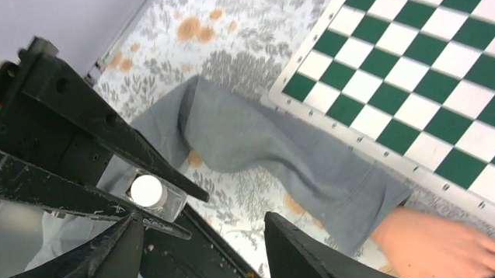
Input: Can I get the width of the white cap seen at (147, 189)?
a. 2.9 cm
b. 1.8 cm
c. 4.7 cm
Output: b
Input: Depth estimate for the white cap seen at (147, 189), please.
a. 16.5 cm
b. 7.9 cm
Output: a
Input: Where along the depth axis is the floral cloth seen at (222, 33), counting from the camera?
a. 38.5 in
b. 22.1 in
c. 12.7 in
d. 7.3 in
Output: b
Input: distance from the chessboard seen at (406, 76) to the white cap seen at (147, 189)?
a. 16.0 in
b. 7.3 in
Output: a
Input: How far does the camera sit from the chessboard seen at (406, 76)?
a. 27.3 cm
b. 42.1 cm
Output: b
